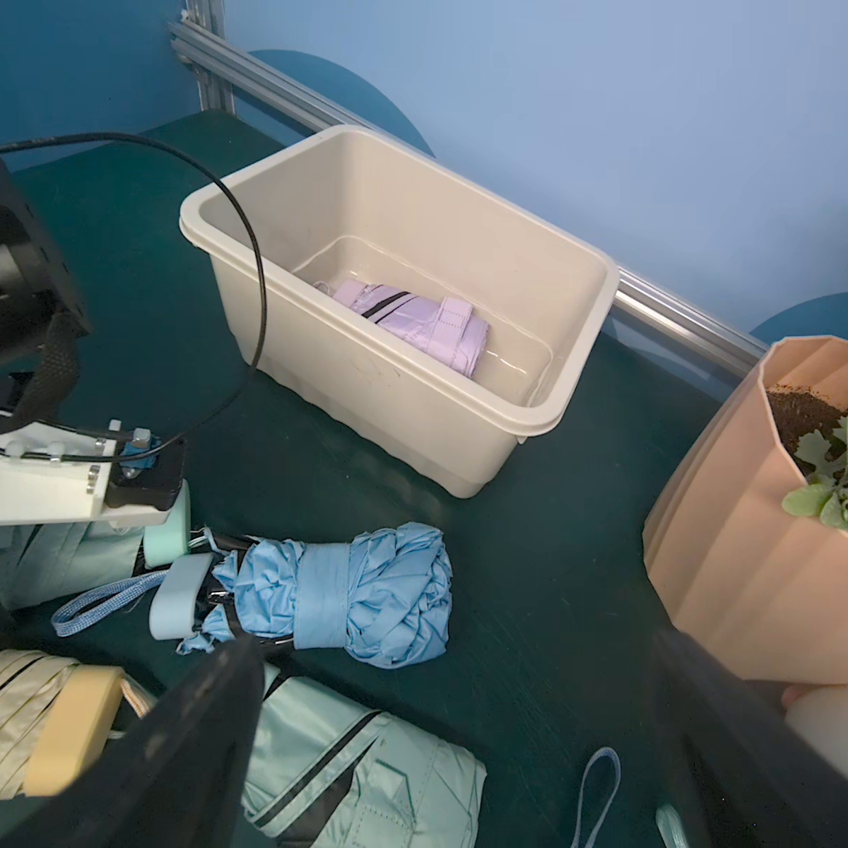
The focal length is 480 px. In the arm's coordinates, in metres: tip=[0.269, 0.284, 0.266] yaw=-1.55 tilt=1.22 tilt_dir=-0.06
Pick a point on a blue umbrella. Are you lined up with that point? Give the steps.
Blue umbrella: pixel (351, 595)
Where the gripper would land, going straight down: (362, 800)
Offset right in the image ≈ -0.020 m
Offset up in the image ≈ 0.090 m
Image right, in the arm's axes = (cos(yaw), sin(yaw)) = (cos(-1.55), sin(-1.55)) = (0.021, -1.000)
Image up, in the arm's axes = (-sin(yaw), cos(yaw)) = (1.000, 0.021)
Move = offset right × image right + offset up × image up = -0.020 × (0.021, -1.000) + 0.090 × (1.000, 0.021) = (0.090, 0.022) m
New position = tip + move = (0.269, 0.284) + (0.090, 0.022) = (0.359, 0.306) m
Length of the move = √(0.090² + 0.022²) = 0.093 m
Lined up (within 0.02 m)? 0.093 ≥ 0.02, so no
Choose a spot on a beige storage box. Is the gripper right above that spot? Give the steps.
Beige storage box: pixel (393, 410)
Where the gripper would land, going straight down: (362, 800)
Offset right in the image ≈ -0.007 m (as if seen from straight overhead; perspective puts the point's pixel right of the landing spot)
Offset up in the image ≈ 0.211 m
Image right, in the arm's axes = (cos(yaw), sin(yaw)) = (cos(-1.55), sin(-1.55)) = (0.021, -1.000)
Image up, in the arm's axes = (-sin(yaw), cos(yaw)) = (1.000, 0.021)
Move = offset right × image right + offset up × image up = -0.007 × (0.021, -1.000) + 0.211 × (1.000, 0.021) = (0.211, 0.011) m
New position = tip + move = (0.269, 0.284) + (0.211, 0.011) = (0.480, 0.295) m
Length of the move = √(0.211² + 0.011²) = 0.211 m
Lined up (within 0.02 m)? 0.211 ≥ 0.02, so no
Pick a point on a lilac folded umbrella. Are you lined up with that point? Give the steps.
Lilac folded umbrella: pixel (414, 317)
Where the gripper would land, going straight down: (362, 800)
Offset right in the image ≈ 0.005 m
Offset up in the image ≈ 0.346 m
Image right, in the arm's axes = (cos(yaw), sin(yaw)) = (cos(-1.55), sin(-1.55)) = (0.021, -1.000)
Image up, in the arm's axes = (-sin(yaw), cos(yaw)) = (1.000, 0.021)
Move = offset right × image right + offset up × image up = 0.005 × (0.021, -1.000) + 0.346 × (1.000, 0.021) = (0.346, 0.002) m
New position = tip + move = (0.269, 0.284) + (0.346, 0.002) = (0.615, 0.286) m
Length of the move = √(0.346² + 0.002²) = 0.346 m
Lined up (within 0.02 m)? 0.346 ≥ 0.02, so no
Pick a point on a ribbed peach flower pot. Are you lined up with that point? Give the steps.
Ribbed peach flower pot: pixel (798, 559)
Where the gripper would land, going straight down: (362, 800)
Offset right in the image ≈ 0.223 m
Offset up in the image ≈ 0.094 m
Image right, in the arm's axes = (cos(yaw), sin(yaw)) = (cos(-1.55), sin(-1.55)) = (0.021, -1.000)
Image up, in the arm's axes = (-sin(yaw), cos(yaw)) = (1.000, 0.021)
Move = offset right × image right + offset up × image up = 0.223 × (0.021, -1.000) + 0.094 × (1.000, 0.021) = (0.099, -0.221) m
New position = tip + move = (0.269, 0.284) + (0.099, -0.221) = (0.368, 0.063) m
Length of the move = √(0.099² + (-0.221)²) = 0.242 m
Lined up (within 0.02 m)? 0.242 ≥ 0.02, so no
